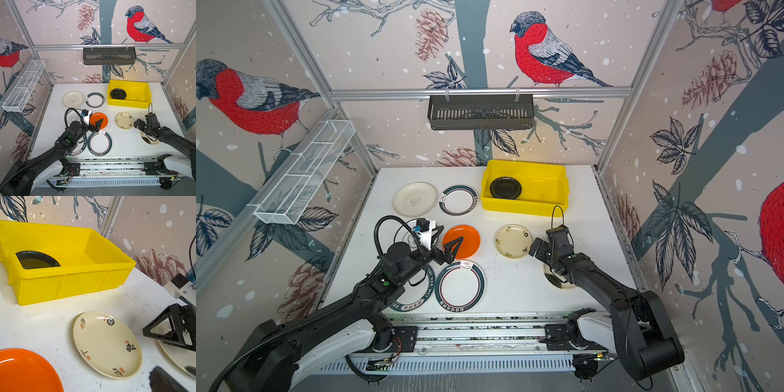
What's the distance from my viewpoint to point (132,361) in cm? about 36.9 cm
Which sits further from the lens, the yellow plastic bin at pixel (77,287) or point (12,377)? the yellow plastic bin at pixel (77,287)
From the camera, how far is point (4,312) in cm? about 32.5 cm
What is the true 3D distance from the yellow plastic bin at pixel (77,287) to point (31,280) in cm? about 14.1 cm
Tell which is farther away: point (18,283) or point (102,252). point (102,252)
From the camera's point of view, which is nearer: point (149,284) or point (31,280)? point (31,280)
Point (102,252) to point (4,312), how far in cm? about 39.3 cm
